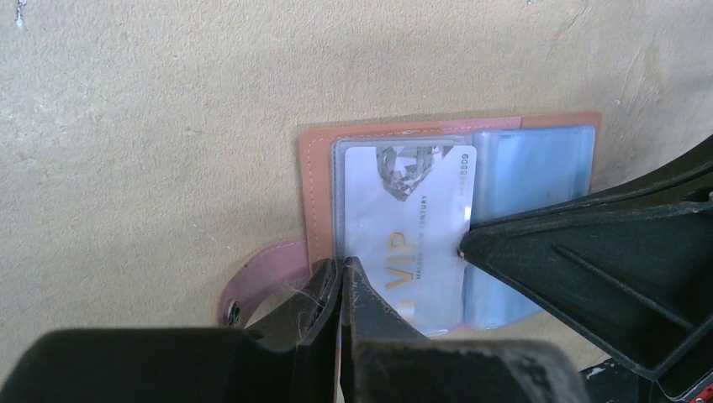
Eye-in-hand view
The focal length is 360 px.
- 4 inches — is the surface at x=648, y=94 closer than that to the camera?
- Nope
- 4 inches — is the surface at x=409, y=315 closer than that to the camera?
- Nope
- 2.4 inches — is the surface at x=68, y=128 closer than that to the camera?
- Nope
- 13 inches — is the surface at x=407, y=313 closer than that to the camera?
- Yep
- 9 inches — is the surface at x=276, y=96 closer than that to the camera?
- Yep
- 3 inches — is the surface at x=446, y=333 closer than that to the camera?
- Nope
